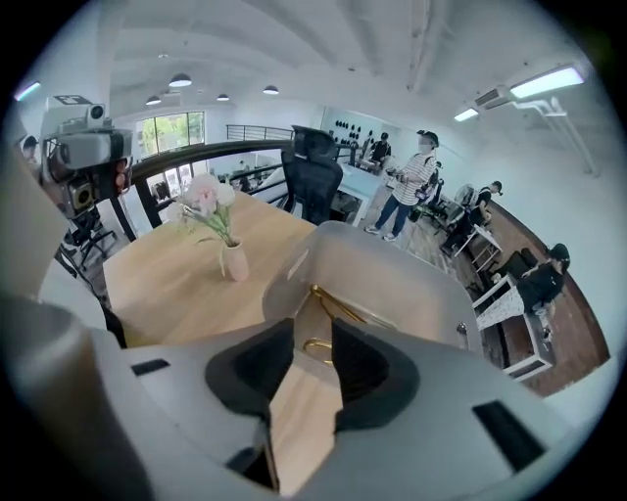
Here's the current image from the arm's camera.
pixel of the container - <402, 280>
